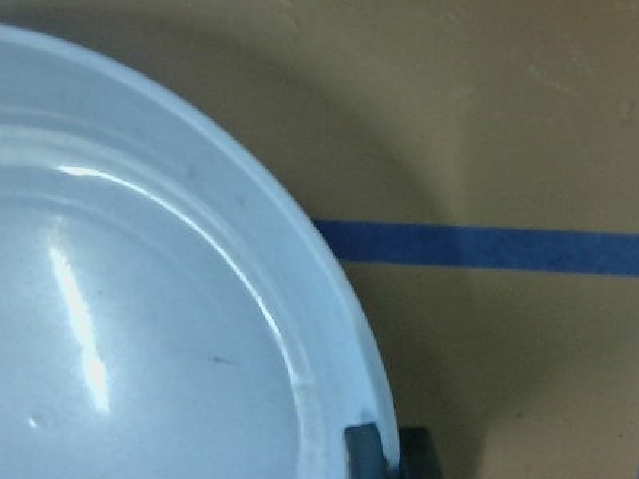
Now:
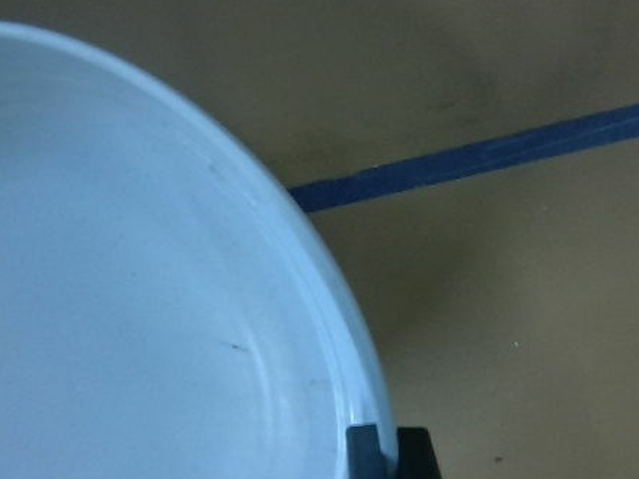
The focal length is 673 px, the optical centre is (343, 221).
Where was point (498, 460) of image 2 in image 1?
out of view
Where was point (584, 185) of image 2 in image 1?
out of view
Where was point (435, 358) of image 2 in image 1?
out of view
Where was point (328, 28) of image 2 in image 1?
out of view
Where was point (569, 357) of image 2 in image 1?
out of view
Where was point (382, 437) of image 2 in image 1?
on the gripper
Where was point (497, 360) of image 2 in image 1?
out of view
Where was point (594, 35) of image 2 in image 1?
out of view
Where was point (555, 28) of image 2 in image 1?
out of view
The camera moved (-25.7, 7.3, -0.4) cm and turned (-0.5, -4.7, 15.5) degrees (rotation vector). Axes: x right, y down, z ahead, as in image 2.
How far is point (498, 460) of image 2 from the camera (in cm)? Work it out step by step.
Same point in image 1: out of view, so can't triangulate
Depth by eye ≈ 24.1 cm
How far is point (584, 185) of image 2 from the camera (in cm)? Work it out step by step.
Same point in image 1: out of view, so can't triangulate
Depth by eye ≈ 20.7 cm
